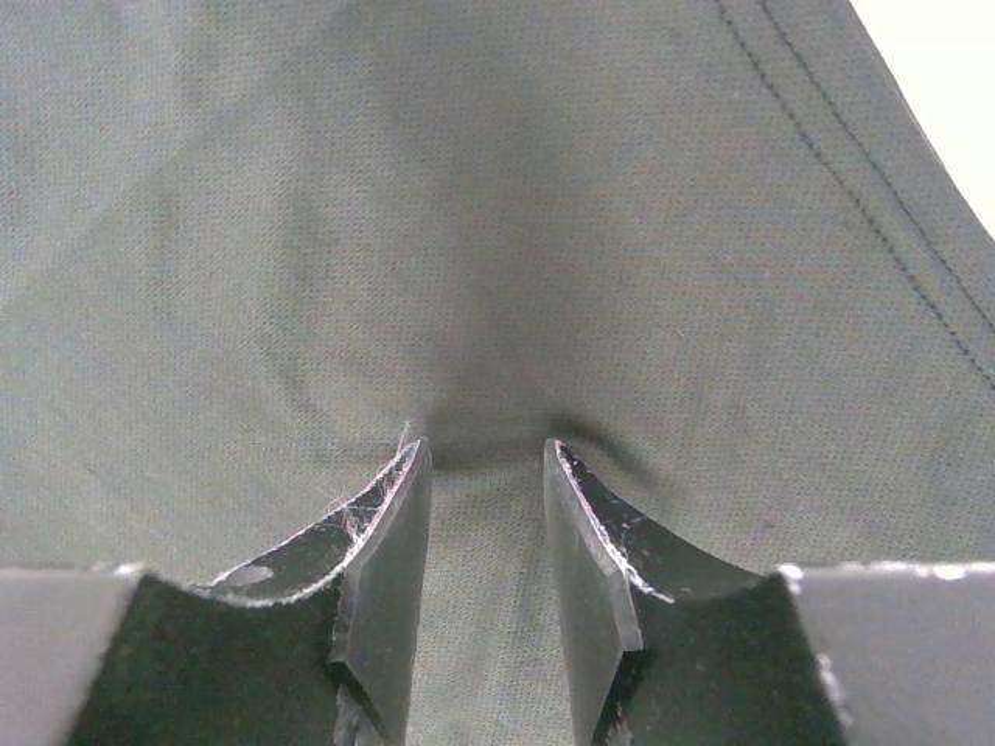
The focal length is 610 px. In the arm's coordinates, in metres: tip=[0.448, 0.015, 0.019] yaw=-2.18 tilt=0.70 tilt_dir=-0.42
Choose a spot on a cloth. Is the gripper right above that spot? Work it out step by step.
Cloth: pixel (305, 226)
Where the gripper would land: (489, 453)
Gap right in the picture ≈ -0.045 m
Gap up in the picture ≈ 0.056 m
Picture right, in the arm's axes = (cos(yaw), sin(yaw)) = (cos(-2.18), sin(-2.18)) = (-0.572, -0.820)
Picture up, in the arm's axes = (-sin(yaw), cos(yaw)) = (0.820, -0.572)
Move = gap right * picture right + gap up * picture up = -0.045 * (-0.572, -0.820) + 0.056 * (0.820, -0.572) = (0.072, 0.005) m
New position = tip + move = (0.448, 0.015) + (0.072, 0.005) = (0.520, 0.020) m
Length of the move = sqrt(0.072^2 + 0.005^2) = 0.072 m
Lined up (within 0.02 m)? 0.072 >= 0.02, so no
